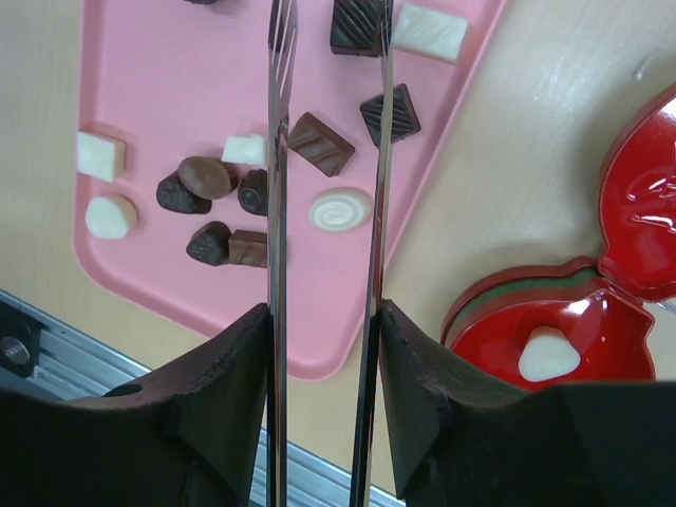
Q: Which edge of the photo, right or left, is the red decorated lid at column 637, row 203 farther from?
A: left
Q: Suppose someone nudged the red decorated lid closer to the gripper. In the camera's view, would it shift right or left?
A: left
